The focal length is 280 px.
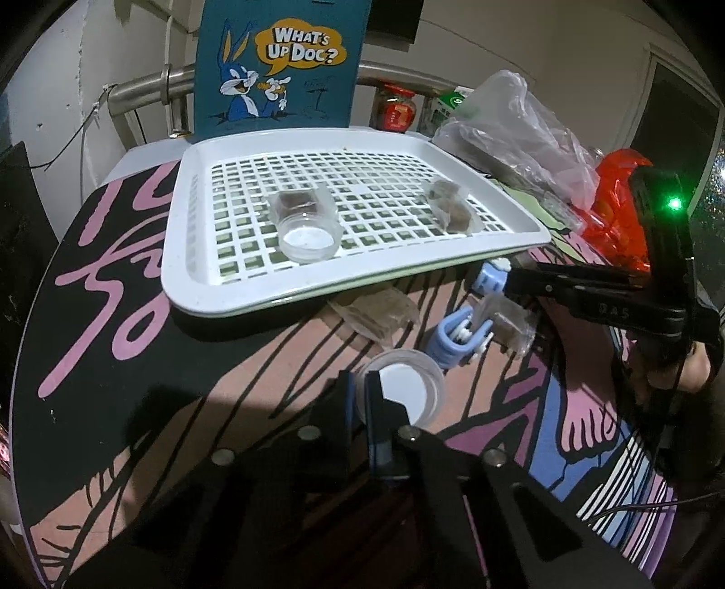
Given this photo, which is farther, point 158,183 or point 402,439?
point 158,183

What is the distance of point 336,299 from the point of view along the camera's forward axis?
0.148m

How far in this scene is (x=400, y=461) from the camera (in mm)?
71

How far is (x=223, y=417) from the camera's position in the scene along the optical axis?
11.0 cm

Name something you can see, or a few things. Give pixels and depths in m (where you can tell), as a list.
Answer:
- clear cup (401, 392)
- counter (190, 376): 0.119 m

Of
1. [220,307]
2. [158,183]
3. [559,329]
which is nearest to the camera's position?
[220,307]

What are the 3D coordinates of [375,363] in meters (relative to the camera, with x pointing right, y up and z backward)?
(0.008, -0.027, -0.133)

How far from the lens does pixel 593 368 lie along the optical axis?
166mm

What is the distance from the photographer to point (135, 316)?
131 millimetres

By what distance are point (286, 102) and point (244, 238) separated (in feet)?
1.088

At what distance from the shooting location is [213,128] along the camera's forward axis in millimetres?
322

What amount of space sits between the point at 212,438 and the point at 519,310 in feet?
0.632

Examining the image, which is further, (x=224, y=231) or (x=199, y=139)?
(x=199, y=139)

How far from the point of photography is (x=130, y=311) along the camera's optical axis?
13.2cm

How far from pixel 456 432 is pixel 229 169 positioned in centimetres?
30.3

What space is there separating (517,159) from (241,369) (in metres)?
0.508

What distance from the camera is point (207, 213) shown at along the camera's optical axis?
18.8 centimetres

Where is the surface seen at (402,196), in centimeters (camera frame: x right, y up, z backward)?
(4.2, 10.6, -25.3)
